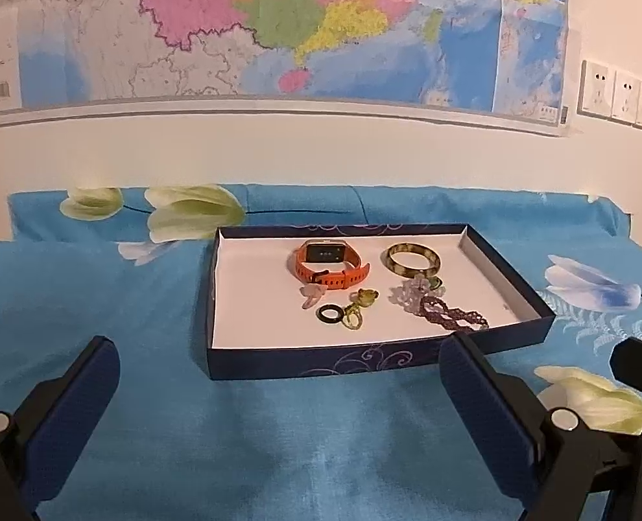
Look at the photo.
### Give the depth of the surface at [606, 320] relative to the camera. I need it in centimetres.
35.5 centimetres

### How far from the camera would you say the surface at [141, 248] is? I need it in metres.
0.413 metres

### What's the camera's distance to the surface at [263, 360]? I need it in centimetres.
26.7 centimetres

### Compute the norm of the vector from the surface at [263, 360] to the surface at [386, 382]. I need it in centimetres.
9.3 centimetres

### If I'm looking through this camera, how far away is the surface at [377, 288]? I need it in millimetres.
390 millimetres

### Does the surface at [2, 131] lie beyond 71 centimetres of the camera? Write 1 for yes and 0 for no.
0

